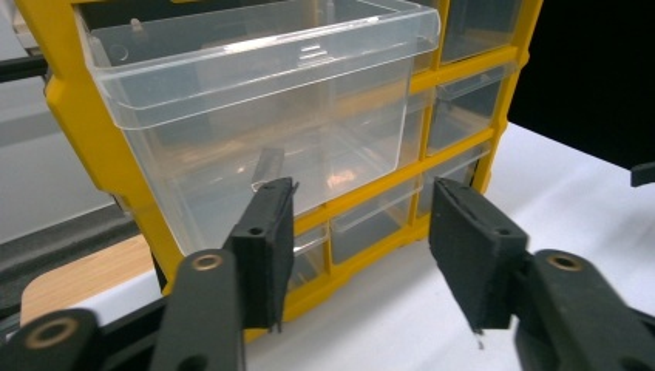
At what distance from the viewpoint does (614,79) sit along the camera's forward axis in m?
0.894

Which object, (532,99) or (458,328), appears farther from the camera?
(532,99)

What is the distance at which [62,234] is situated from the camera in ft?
4.092

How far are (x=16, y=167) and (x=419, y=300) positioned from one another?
1356 millimetres

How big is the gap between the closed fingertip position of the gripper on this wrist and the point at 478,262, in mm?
45

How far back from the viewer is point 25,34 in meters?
0.962

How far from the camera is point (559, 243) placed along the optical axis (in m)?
0.411

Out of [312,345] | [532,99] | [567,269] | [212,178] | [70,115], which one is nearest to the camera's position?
[567,269]

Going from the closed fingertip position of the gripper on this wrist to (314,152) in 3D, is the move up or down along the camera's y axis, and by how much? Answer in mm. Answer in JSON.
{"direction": "up", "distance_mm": 22}

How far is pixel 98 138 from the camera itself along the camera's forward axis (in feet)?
0.523

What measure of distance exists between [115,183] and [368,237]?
0.258 metres

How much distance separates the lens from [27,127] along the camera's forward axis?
3.468 feet

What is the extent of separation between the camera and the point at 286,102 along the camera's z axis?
4.93 inches

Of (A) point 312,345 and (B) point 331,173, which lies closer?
(B) point 331,173

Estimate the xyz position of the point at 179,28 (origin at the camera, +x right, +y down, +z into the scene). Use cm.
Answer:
(-6.5, -6.9, 14.6)

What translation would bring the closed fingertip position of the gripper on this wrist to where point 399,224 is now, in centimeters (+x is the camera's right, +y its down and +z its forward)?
(7.4, 3.9, 28.4)

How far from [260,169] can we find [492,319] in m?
0.095

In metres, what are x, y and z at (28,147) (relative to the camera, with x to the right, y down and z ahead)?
(-0.976, -0.124, 1.082)

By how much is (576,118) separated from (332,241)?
102.9 centimetres

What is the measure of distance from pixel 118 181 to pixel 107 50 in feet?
0.226

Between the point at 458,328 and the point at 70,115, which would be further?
the point at 458,328

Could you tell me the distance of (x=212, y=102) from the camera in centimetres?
9.3

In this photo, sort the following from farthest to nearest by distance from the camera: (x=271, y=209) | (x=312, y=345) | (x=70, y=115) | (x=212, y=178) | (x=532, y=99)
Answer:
(x=532, y=99) > (x=312, y=345) > (x=70, y=115) > (x=212, y=178) > (x=271, y=209)

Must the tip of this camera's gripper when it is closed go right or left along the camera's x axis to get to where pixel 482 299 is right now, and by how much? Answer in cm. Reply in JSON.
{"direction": "right", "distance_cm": 2.5}

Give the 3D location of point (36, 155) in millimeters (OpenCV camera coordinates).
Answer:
(-971, -101, 1105)

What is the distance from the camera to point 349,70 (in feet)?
0.367

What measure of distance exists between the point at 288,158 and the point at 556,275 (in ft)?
0.333
